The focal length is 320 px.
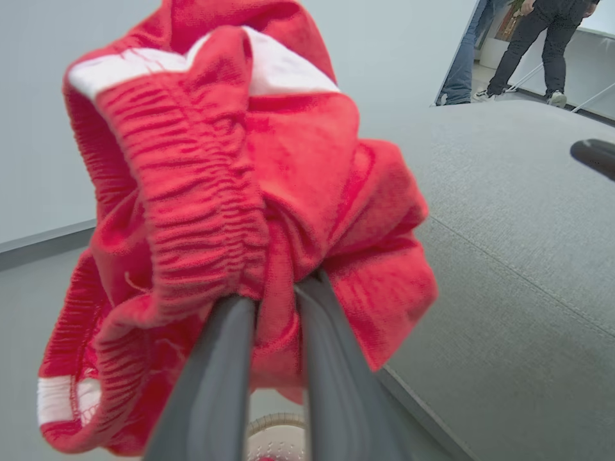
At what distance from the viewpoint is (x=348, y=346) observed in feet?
0.225

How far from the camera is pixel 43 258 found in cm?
58.1

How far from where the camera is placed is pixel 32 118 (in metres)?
0.431

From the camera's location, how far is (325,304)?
7.7 centimetres

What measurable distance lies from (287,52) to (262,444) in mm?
388

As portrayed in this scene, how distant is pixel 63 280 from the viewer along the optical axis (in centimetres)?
55.3

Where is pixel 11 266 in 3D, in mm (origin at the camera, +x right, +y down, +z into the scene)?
(-591, 75, 548)

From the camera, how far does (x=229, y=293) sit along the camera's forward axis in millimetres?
75

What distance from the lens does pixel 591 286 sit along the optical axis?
0.326 m

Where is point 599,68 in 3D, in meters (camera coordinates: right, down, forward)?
(2.532, -1.407, 2.842)

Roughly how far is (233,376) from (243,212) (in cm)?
3.5

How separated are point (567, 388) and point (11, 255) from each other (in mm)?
893

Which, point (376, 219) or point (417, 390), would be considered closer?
point (376, 219)

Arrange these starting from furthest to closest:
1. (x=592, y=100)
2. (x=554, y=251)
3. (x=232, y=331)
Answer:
(x=592, y=100) → (x=554, y=251) → (x=232, y=331)

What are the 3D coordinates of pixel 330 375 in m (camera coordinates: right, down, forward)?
(0.004, 0.029, 0.064)

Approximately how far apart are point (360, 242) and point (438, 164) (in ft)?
1.325

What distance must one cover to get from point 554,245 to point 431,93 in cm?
105.9

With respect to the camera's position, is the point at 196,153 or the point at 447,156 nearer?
the point at 196,153

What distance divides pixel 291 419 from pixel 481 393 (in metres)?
0.209

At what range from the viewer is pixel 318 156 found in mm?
83

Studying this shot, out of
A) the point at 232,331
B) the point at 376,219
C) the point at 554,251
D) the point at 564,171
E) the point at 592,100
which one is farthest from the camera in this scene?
the point at 592,100

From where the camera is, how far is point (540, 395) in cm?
32.7

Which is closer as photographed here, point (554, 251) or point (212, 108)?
point (212, 108)
